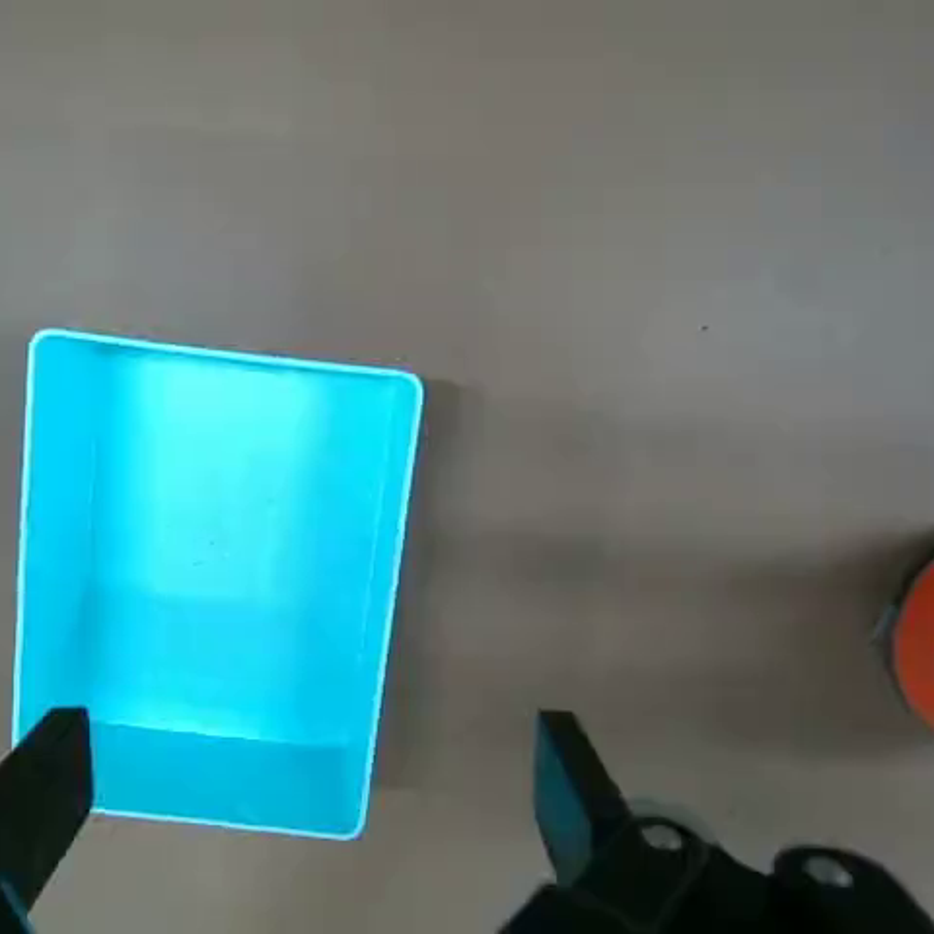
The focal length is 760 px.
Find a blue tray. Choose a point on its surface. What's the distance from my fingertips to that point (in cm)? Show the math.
Where the fingertips would meet: at (317, 722), depth ≈ 15.6 cm
Blue tray: at (216, 584), depth ≈ 58.7 cm
Ahead = object depth - fingertip depth = 58.7 - 15.6 = 43.1 cm
Right of the fingertips ≈ -10.1 cm
Down from the fingertips ≈ 3.2 cm
Straight-line distance = sqrt(ahead^2 + right^2 + down^2) = sqrt(43.1^2 + (-10.1)^2 + 3.2^2) = 44.4 cm
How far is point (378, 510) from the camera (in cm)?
57.7
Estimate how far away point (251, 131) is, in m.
0.53
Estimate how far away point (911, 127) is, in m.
0.53
